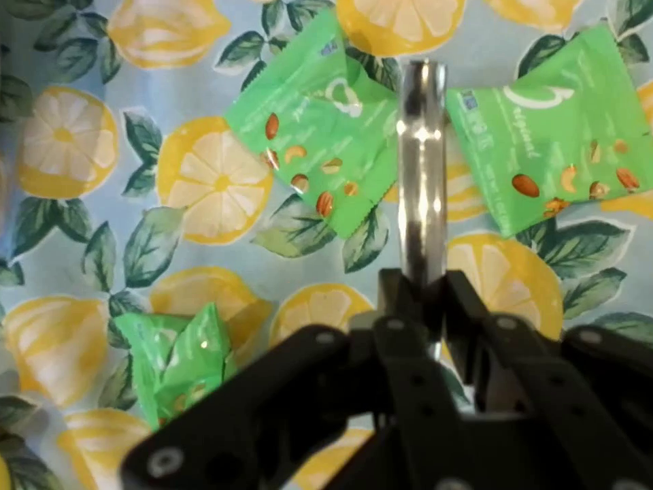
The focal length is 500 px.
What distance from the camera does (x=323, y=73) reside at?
0.268m

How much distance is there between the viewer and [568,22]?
268 millimetres

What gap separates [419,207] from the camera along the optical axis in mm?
158

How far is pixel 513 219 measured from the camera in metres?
0.254

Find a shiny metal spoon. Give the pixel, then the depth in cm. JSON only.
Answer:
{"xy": [422, 170], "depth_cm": 15.7}

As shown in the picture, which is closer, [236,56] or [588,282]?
[588,282]

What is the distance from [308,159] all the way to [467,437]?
22.1cm

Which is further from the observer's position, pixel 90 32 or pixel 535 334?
pixel 90 32

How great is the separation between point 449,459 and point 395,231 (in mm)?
214

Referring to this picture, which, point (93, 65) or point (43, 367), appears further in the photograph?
point (93, 65)

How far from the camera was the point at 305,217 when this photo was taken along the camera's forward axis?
0.296m

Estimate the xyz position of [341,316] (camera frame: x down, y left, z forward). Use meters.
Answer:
(0.041, -0.009, 0.289)

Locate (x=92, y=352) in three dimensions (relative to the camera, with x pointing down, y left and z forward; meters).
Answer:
(0.068, 0.146, 0.315)

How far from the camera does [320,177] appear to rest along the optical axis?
0.285 metres

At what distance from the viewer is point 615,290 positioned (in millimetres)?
256

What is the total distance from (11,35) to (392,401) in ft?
1.248

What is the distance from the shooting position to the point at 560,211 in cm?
26.2

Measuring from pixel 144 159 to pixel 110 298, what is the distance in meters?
0.091
